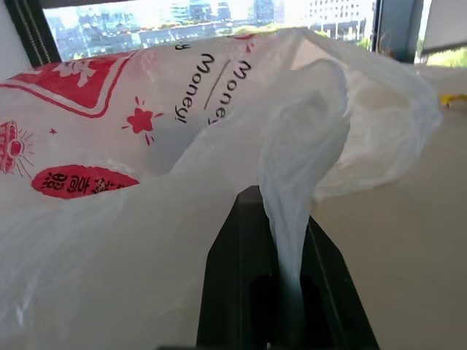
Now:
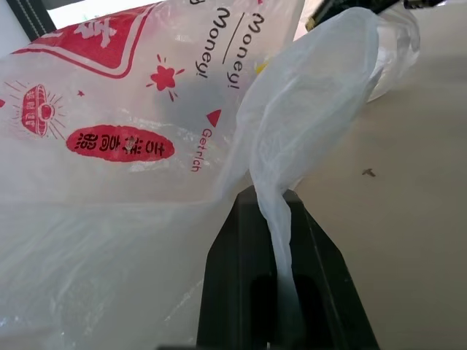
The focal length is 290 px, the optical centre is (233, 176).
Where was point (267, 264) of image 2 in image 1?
on the gripper
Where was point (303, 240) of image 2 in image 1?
on the gripper
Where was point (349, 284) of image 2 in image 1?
on the gripper
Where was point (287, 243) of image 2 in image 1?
on the gripper
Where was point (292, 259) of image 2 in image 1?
on the gripper
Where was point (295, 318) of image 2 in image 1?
on the gripper
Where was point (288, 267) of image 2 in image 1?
on the gripper
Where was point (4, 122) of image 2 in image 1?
out of view
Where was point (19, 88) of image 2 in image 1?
out of view
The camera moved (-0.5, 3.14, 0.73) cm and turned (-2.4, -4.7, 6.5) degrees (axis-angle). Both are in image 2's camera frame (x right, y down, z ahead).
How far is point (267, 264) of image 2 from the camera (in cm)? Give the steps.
Same point in image 1: it moves with the camera, so can't triangulate
Depth ≈ 6.0 cm
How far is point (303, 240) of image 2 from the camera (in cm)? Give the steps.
Same point in image 1: it moves with the camera, so can't triangulate
Depth ≈ 6.3 cm
